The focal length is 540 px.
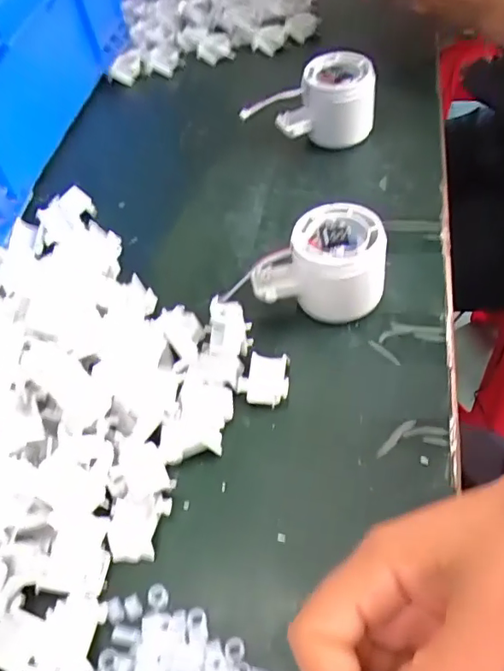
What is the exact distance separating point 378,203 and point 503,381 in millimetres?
560

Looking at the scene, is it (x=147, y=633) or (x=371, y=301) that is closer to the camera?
(x=147, y=633)

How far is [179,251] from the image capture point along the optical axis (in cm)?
41.1

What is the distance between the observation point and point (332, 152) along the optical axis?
493 millimetres

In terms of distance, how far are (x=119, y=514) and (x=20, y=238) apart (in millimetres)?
240

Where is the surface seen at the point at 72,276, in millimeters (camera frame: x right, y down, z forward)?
(-120, -37, 392)

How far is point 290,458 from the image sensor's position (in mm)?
294

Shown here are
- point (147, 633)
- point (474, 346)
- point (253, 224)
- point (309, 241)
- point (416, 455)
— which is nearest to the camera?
point (147, 633)

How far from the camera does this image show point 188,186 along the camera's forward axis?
0.445 m

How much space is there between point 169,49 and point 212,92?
79mm

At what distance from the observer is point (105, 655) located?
0.775 ft

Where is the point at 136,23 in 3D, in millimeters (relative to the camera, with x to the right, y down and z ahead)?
(-118, -323, 645)

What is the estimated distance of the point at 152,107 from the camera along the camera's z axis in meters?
0.584

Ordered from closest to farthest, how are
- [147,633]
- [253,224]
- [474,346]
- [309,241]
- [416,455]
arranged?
[147,633]
[416,455]
[309,241]
[253,224]
[474,346]

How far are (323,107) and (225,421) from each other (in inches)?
11.35

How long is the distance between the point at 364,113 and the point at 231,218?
5.83 inches

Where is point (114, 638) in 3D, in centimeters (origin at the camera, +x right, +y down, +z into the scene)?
(-6.3, 13.9, 24.0)

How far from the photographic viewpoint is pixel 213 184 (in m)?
0.441

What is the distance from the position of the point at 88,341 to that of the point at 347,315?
16.1 centimetres

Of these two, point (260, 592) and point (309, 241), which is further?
point (309, 241)

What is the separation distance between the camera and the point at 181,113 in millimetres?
551

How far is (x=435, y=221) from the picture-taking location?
414 mm

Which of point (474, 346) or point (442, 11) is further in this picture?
point (474, 346)
